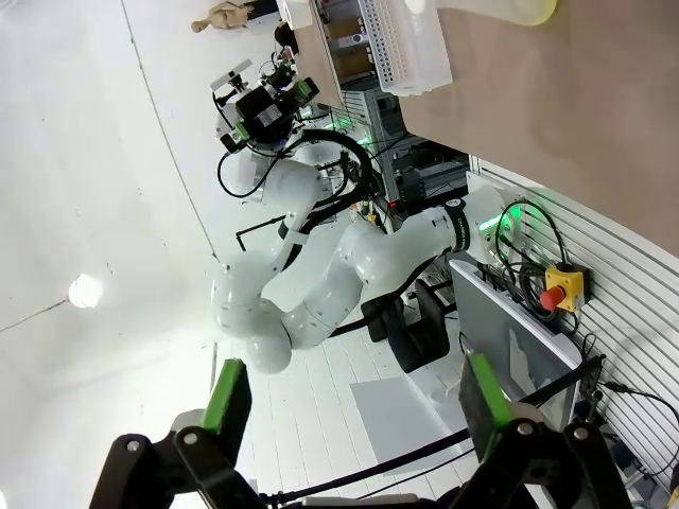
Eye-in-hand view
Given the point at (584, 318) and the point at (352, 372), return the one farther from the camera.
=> the point at (352, 372)
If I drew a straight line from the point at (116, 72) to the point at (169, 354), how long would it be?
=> It comes to 11.4 feet.
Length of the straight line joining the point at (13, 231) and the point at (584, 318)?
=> Roughly 19.0 feet in a straight line.
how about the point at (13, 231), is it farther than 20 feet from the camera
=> No.
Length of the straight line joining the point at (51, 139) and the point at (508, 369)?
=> roughly 17.3 feet
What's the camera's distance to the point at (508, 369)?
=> Maybe 3.3 feet.
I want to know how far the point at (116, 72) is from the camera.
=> Estimated at 12.4 feet.
